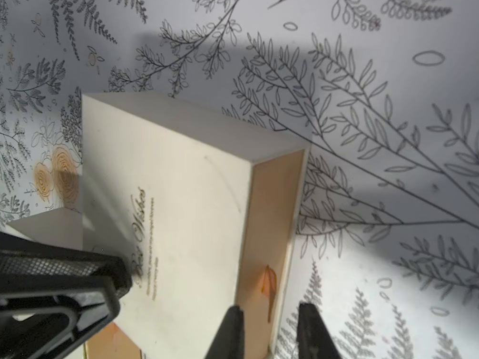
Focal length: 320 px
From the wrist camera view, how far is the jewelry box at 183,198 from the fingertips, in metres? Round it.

0.04

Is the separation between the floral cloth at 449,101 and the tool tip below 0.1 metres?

yes

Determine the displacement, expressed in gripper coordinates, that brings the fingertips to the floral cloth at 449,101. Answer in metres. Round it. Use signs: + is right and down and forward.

0.05, -0.06, 0.02

